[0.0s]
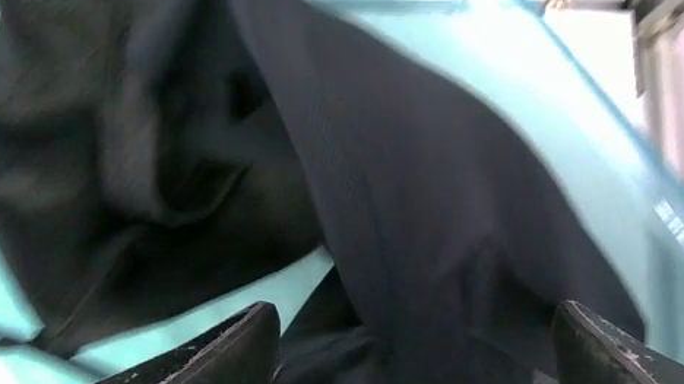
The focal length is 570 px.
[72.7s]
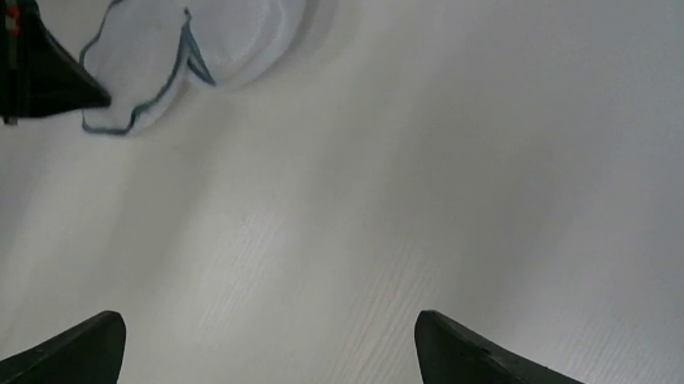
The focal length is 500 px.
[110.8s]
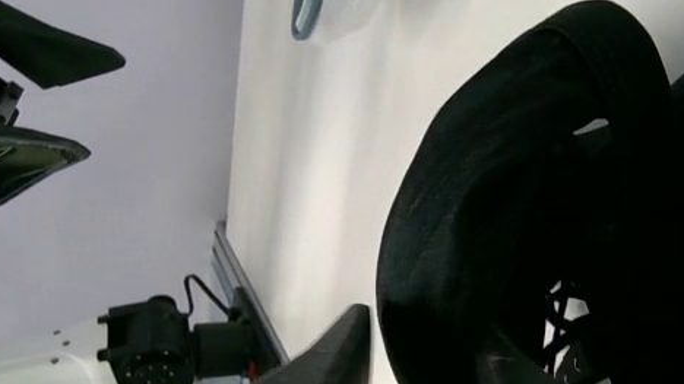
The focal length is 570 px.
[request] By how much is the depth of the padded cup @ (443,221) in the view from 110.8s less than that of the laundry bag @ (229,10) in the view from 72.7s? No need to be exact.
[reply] 31cm
